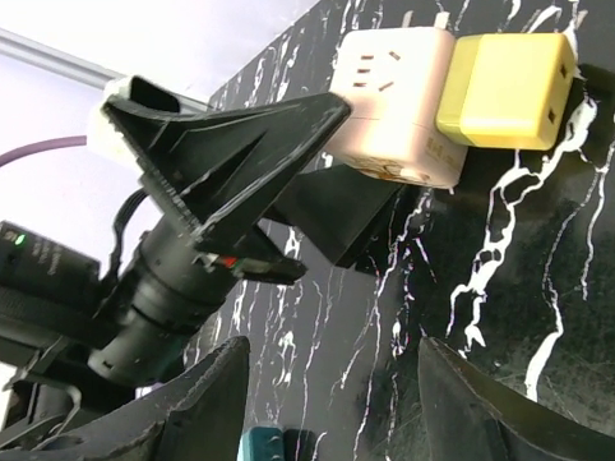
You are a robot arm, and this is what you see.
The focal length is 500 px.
Q1. 6.4 cm wide hole, the yellow plug pass or not
(yes/no)
A1. Yes

Q2. Say the depth of the yellow plug. Report lengths in cm. Number only.
A2. 19.3

